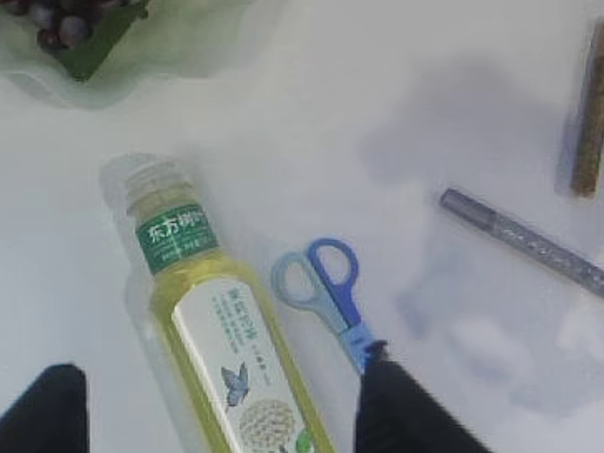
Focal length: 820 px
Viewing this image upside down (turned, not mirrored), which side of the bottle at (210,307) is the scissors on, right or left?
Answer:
Left
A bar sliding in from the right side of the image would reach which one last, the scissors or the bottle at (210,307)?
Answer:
The bottle
